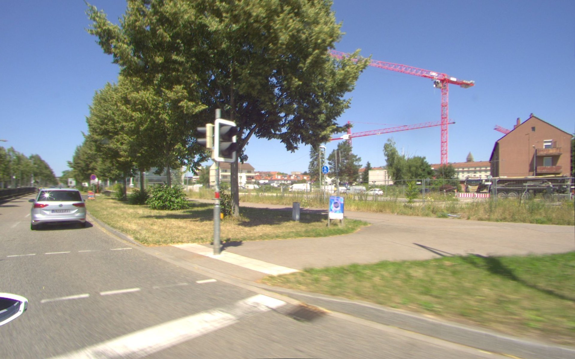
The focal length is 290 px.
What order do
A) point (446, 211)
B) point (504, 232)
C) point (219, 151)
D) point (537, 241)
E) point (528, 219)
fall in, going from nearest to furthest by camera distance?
point (219, 151)
point (537, 241)
point (504, 232)
point (528, 219)
point (446, 211)

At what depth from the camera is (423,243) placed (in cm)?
870

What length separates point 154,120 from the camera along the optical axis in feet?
64.2

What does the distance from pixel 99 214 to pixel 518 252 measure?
19213 mm

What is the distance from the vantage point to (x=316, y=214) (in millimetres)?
16374

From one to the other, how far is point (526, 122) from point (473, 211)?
56.1 meters

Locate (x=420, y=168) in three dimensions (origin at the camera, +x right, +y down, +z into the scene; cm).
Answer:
(3005, -356, 6690)

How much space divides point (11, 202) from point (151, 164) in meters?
17.6

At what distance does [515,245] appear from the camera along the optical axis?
8333 mm

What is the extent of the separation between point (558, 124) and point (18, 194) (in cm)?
8112

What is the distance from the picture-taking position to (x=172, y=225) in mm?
12008

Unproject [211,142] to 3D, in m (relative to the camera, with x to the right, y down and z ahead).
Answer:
(-1.95, -1.04, 7.52)

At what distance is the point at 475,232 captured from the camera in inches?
413

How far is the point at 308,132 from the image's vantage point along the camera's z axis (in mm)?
12751

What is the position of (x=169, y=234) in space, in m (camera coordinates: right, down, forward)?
(-3.96, 1.61, 9.87)

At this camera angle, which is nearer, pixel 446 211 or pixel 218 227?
pixel 218 227

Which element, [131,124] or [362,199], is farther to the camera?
[131,124]

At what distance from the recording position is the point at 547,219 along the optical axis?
40.2 ft

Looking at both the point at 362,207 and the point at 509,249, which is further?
the point at 362,207

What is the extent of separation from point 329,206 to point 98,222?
11.3 meters

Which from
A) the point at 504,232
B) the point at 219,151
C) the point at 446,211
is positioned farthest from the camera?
the point at 446,211

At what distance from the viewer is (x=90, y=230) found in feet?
38.5

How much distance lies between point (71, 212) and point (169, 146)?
37.5ft
